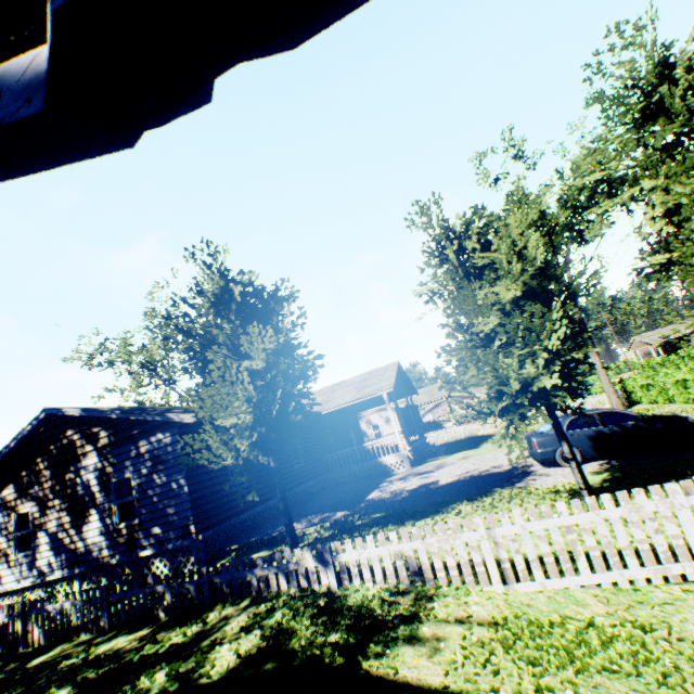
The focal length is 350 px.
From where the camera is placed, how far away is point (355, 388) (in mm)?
21812

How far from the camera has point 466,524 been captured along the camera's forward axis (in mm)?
5668

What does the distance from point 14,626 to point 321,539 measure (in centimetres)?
756

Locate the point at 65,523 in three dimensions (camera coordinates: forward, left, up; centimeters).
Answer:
(1225, 993, -622)

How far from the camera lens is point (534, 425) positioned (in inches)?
1100

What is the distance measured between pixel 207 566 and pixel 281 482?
7.74 feet

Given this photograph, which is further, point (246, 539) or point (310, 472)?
point (310, 472)

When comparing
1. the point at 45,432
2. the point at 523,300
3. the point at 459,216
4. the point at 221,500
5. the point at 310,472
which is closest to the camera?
the point at 523,300

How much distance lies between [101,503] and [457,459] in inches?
612

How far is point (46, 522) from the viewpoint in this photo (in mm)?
12547

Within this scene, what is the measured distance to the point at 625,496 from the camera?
5.09 meters

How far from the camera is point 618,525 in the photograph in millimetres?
5055

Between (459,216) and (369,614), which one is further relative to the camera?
(459,216)

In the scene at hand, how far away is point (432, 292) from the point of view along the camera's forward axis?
888 cm

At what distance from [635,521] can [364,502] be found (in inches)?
350

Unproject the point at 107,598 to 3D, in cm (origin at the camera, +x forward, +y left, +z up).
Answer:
(755, 520, -546)

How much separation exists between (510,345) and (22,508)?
17.7 metres

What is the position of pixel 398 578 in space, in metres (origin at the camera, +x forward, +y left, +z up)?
(6.03, -0.90, -4.02)

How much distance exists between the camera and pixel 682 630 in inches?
163

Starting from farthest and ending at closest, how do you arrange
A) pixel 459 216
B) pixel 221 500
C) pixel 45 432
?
1. pixel 45 432
2. pixel 221 500
3. pixel 459 216

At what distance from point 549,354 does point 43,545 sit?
17228 mm

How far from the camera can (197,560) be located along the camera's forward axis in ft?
34.2
